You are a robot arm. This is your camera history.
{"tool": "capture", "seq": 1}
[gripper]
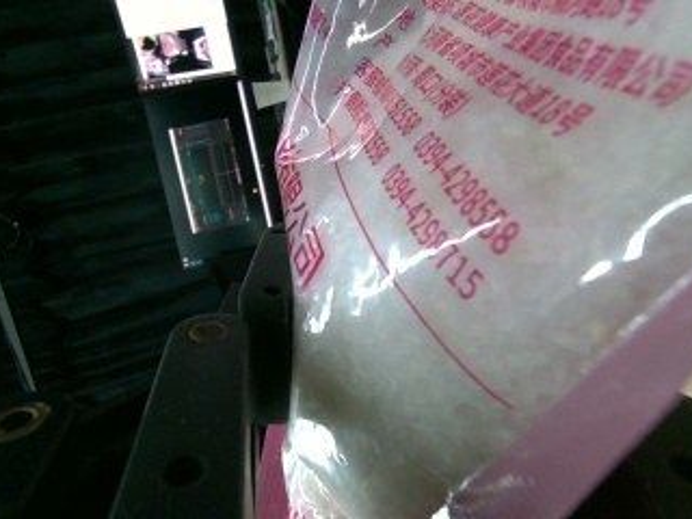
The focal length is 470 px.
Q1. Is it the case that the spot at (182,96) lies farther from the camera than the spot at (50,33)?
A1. nope

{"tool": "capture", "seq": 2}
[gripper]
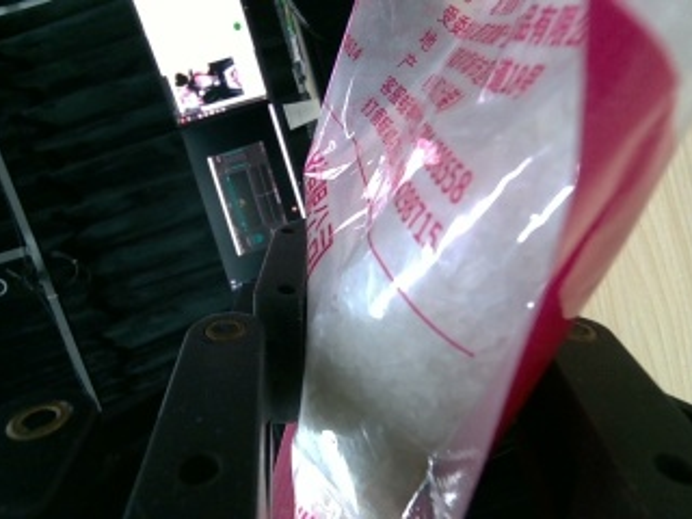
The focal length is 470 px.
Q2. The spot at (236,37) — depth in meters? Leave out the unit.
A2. 1.8

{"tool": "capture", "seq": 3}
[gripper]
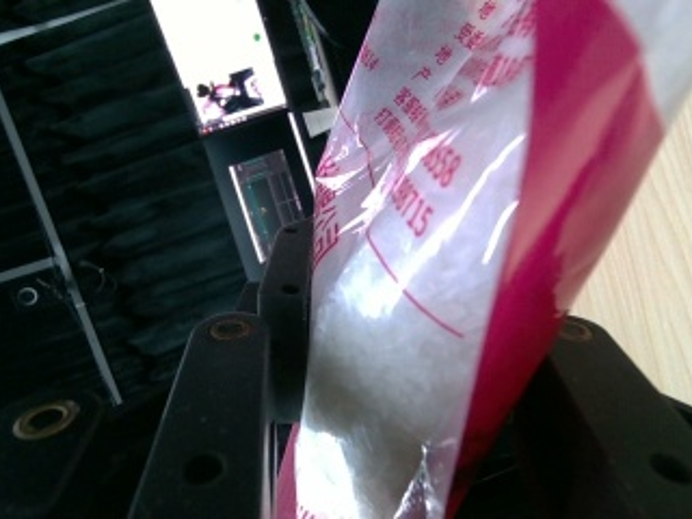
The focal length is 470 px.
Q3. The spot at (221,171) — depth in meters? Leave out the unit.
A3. 2.0

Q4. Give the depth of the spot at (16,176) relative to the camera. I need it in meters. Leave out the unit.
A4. 2.6

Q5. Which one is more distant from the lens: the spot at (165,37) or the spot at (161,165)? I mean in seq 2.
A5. spot at (161,165)

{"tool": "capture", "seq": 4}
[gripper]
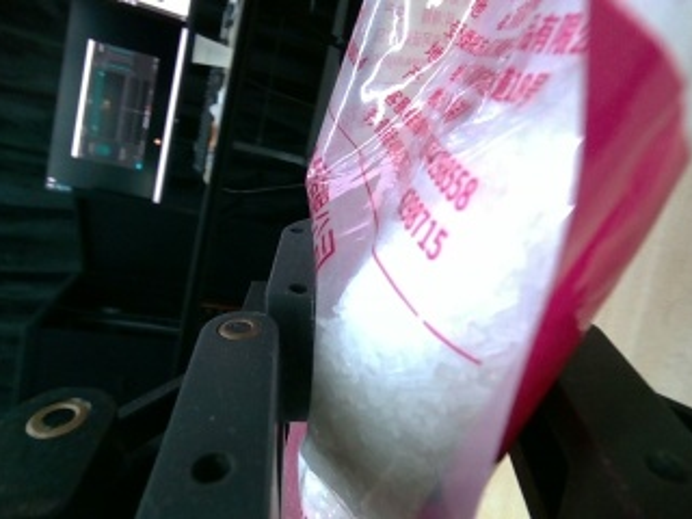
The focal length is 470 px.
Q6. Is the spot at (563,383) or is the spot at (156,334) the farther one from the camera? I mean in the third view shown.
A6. spot at (156,334)

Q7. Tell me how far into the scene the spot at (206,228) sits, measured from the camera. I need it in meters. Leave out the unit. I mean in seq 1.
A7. 2.0

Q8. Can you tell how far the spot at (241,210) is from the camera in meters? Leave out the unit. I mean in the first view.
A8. 2.0

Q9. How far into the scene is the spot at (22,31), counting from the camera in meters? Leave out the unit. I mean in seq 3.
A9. 2.5

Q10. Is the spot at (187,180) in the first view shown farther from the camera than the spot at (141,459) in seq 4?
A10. yep

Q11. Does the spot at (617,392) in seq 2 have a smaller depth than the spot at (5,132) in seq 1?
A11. yep

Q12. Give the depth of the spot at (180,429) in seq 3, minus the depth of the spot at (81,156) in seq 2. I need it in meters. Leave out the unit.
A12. -2.5

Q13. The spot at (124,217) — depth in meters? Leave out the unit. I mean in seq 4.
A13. 1.9

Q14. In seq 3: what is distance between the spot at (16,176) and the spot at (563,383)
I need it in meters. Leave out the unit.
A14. 3.2

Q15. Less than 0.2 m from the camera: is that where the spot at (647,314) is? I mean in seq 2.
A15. nope

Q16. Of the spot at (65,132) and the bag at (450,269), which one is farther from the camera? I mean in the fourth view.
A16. spot at (65,132)

